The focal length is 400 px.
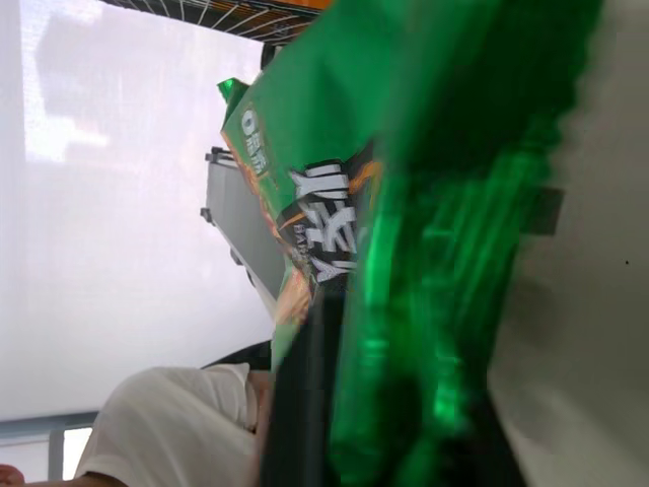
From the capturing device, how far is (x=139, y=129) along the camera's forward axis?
825mm

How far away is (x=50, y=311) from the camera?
0.89 m

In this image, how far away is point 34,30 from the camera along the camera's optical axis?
705mm

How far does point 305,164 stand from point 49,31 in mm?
873

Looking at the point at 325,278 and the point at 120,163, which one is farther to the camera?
the point at 120,163

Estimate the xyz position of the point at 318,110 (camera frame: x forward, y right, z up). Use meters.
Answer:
(0.088, -0.001, 0.030)

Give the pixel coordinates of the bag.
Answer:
(406, 255)

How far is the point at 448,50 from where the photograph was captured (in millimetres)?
67

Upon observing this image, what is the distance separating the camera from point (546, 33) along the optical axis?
0.216ft

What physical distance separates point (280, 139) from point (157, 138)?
841mm

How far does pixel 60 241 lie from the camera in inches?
33.57

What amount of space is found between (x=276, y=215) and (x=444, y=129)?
56 mm

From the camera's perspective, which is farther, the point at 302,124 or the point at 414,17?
the point at 302,124

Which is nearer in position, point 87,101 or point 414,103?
point 414,103

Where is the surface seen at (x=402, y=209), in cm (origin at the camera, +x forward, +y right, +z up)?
(6.7, 1.3, 0.6)

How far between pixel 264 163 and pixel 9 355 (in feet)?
3.51

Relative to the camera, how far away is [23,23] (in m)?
0.70

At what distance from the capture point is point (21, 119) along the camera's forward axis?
750 mm
